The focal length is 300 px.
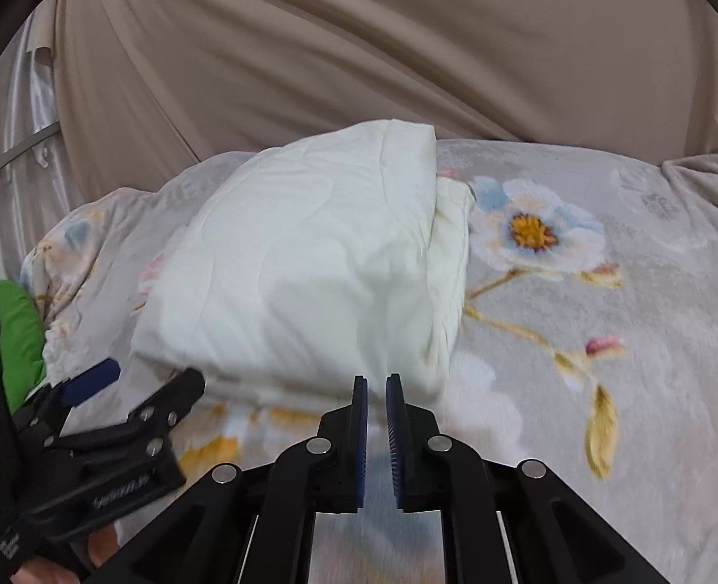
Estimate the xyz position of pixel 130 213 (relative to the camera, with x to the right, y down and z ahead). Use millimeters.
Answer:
(-552, -197, 562)

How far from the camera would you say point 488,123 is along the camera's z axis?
40.1 cm

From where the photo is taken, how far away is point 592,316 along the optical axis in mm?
204

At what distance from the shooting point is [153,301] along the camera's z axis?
0.188 metres

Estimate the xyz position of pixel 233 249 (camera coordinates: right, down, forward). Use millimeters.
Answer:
(-78, -27, 177)

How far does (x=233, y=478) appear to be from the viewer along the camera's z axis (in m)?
0.061

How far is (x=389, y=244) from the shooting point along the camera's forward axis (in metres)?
0.150

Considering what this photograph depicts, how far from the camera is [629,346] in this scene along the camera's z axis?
17.3 cm

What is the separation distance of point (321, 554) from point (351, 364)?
0.120 meters

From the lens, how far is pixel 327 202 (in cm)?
18.1

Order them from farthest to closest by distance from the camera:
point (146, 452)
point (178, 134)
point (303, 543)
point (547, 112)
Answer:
point (178, 134)
point (547, 112)
point (146, 452)
point (303, 543)

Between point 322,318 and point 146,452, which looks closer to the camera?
point 146,452

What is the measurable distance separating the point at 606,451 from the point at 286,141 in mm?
608

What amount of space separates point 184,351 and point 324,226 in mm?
118

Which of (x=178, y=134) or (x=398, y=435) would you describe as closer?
(x=398, y=435)

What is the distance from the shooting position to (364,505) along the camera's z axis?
0.482 ft

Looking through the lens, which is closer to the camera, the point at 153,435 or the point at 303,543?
the point at 303,543

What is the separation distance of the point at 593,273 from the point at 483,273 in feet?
0.395

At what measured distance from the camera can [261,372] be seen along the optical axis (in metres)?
0.151

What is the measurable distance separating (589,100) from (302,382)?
0.537m

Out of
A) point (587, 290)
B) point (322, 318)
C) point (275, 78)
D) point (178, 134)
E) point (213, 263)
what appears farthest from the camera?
point (178, 134)

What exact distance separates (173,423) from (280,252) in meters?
0.105

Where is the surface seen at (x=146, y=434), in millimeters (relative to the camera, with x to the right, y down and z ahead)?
(-87, 55, 90)
